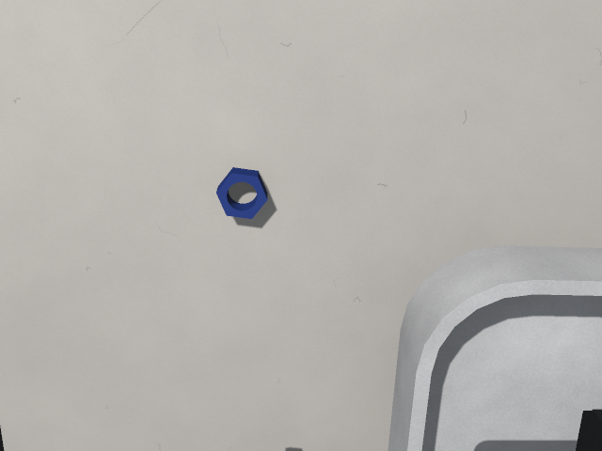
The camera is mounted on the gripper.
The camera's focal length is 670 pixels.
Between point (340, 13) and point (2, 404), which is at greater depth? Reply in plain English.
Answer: Point (2, 404) is the farther one.
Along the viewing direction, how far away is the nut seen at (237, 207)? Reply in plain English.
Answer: 0.245 m from the camera.
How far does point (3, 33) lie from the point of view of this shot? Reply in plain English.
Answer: 0.226 m.
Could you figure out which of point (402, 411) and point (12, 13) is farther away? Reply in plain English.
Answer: It would be point (402, 411).
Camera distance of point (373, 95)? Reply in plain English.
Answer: Around 0.238 m.
